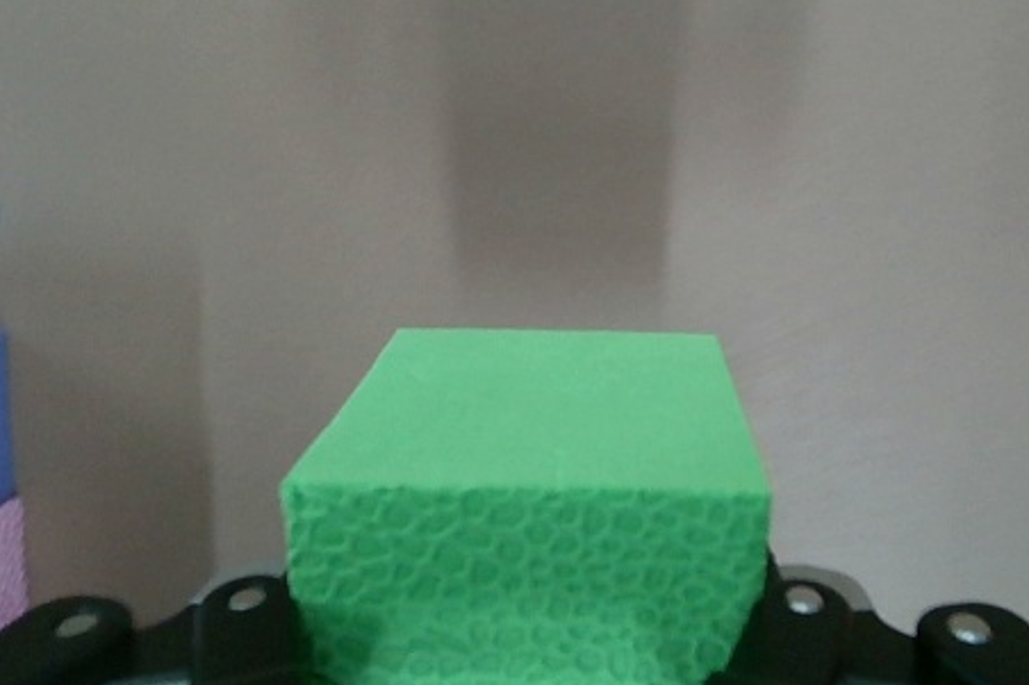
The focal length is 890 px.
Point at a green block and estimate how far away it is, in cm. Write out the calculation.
Pixel: (529, 515)
Endpoints: (290, 541), (766, 541)
Size in pixels = 766 - 290 = 476 px
Physical size ≈ 6.0 cm
Distance = focal length * physical size / size in pixels = 890 * 6.0 / 476 = 11.2 cm
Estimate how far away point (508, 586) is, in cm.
11.1
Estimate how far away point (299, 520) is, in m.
0.110
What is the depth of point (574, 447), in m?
0.119
